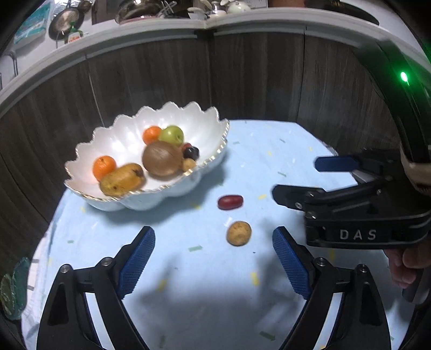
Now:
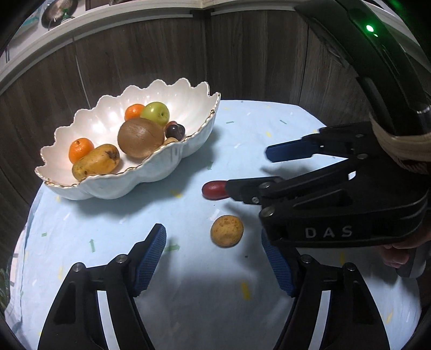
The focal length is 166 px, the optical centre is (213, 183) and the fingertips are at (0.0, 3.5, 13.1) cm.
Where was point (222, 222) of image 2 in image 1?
[236, 226]
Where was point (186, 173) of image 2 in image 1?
[202, 188]
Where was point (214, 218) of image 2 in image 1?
[228, 223]
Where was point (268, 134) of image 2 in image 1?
[270, 153]
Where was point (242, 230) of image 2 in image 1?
[250, 232]
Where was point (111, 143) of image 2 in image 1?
[136, 162]
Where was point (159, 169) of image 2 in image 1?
[184, 187]
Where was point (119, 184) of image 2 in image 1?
[153, 199]
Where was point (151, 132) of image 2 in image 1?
[173, 154]
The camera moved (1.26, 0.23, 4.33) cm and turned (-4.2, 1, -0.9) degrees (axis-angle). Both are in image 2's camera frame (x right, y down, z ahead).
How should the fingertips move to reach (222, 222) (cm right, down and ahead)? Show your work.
Same point in image 1: (236, 226)
Lens distortion: small
Without the rotation = (236, 226) rotated by (4.2, -1, 0.9) degrees = (232, 213)
Parallax in x = 232 - 222 = 10 px
Pixels from centre = 232 - 213 = 19 px
Depth = (focal length * move right - pixels from centre * move ahead) / parallax = (166 * 1.26 - 19 * 4.33) / 10 = (209.16 - 82.27) / 10 = 126.89 / 10 = 12.7 cm
Right of the camera = (x - centre x) * depth / focal length = (222 - 213) * 12.7 / 166 = 0.7 cm
Down from the camera = (y - centre y) * depth / focal length = (222 - 183) * 12.7 / 166 = 3.0 cm
From the fingertips = (right, down, depth) - fingertips = (0.7, 3.0, 12.7) - (0.0, 3.5, 13.1) = (0.7, -0.5, -0.4) cm
Between the fingers? yes
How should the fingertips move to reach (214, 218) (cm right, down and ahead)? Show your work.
Same point in image 1: (228, 223)
Lens distortion: small
Without the rotation = (228, 223) rotated by (4.2, -1, 0.9) degrees = (224, 210)
Parallax in x = 224 - 214 = 10 px
Pixels from centre = 224 - 213 = 11 px
Depth = (focal length * move right - pixels from centre * move ahead) / parallax = (166 * 1.26 - 11 * 4.33) / 10 = (209.16 - 47.63) / 10 = 161.53 / 10 = 16.2 cm
Right of the camera = (x - centre x) * depth / focal length = (214 - 213) * 16.2 / 166 = 0.1 cm
Down from the camera = (y - centre y) * depth / focal length = (218 - 183) * 16.2 / 166 = 3.4 cm
From the fingertips = (right, down, depth) - fingertips = (0.1, 3.4, 16.2) - (0.0, 3.5, 13.1) = (0.1, -0.1, 3.1) cm
Between the fingers? no
